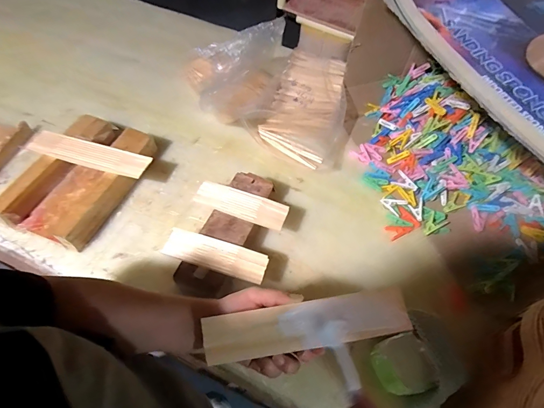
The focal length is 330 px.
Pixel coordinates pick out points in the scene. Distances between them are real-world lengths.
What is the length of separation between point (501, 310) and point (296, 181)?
1.494 feet

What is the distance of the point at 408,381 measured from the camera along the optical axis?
44.6 centimetres

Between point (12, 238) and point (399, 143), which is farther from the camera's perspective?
point (399, 143)

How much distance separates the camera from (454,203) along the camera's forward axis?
0.714 metres

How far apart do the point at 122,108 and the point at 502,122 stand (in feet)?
2.797

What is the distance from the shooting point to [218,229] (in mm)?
601

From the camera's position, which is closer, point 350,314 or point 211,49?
point 350,314

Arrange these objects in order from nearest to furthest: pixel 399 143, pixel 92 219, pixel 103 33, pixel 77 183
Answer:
1. pixel 92 219
2. pixel 77 183
3. pixel 399 143
4. pixel 103 33

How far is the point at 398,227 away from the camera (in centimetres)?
67.7

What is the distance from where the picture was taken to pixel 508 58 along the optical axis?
50.7 cm

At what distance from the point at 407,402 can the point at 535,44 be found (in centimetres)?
58.7

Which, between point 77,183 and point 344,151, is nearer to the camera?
point 77,183

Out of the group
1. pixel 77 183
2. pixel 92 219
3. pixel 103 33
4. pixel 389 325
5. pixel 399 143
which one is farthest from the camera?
pixel 103 33

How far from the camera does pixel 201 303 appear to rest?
15.70 inches

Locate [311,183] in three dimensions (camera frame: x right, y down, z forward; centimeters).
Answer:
(8.9, -4.7, 73.7)

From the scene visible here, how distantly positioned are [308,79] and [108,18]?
2.516 feet

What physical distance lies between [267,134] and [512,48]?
498 mm

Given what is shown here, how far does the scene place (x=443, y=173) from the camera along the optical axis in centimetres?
73.5

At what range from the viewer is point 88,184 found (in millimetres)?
690

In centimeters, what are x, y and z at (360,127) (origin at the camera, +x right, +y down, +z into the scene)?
(23.0, -19.7, 84.2)

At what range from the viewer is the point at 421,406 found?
0.460m

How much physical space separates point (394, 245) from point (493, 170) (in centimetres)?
30.9

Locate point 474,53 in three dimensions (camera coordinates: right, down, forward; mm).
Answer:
(325, -241, 517)
